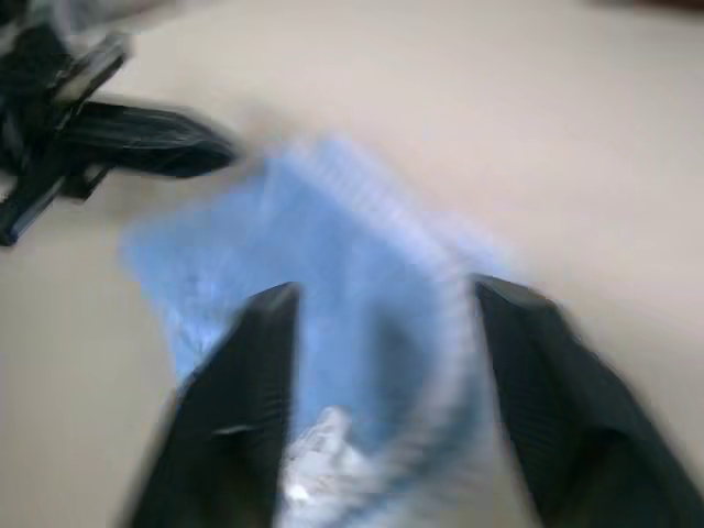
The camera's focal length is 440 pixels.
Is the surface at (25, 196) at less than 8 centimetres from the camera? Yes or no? no
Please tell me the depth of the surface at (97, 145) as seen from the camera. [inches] Close to 7.2 inches.
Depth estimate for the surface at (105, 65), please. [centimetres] Depth: 20.5 centimetres.
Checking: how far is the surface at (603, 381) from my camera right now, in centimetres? Around 6.4 centimetres.
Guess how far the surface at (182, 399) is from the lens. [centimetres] 6.6 centimetres from the camera.
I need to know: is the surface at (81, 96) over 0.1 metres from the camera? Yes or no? yes
